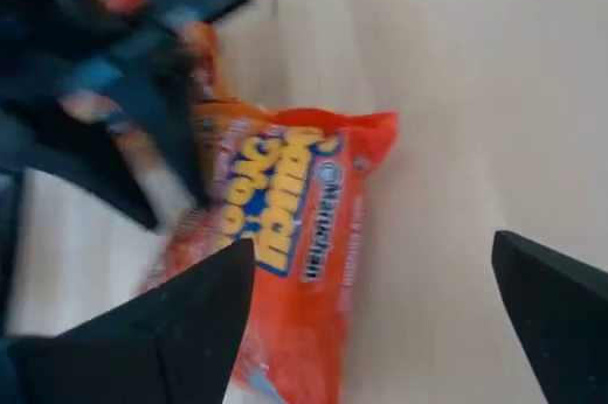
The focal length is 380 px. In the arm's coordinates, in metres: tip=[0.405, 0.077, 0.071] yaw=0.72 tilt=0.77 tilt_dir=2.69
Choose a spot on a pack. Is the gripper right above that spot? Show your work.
Pack: at (277, 277)
Going straight down, the gripper lands at: (410, 282)
Gap right in the picture: about -0.047 m
Gap up in the picture: about 0.000 m
Picture right, in the arm's axes = (cos(yaw), sin(yaw)) = (cos(0.72), sin(0.72)) = (0.752, 0.659)
Picture up, in the arm's axes = (-sin(yaw), cos(yaw)) = (-0.659, 0.752)
Move = gap right * picture right + gap up * picture up = -0.047 * (0.752, 0.659) + 0.000 * (-0.659, 0.752) = (-0.035, -0.031) m
New position = tip + move = (0.405, 0.077) + (-0.035, -0.031) = (0.370, 0.046) m
Distance to move = sqrt((-0.035)^2 + (-0.031)^2) = 0.047 m
Lined up (within 0.02 m)? 0.047 >= 0.02, so no
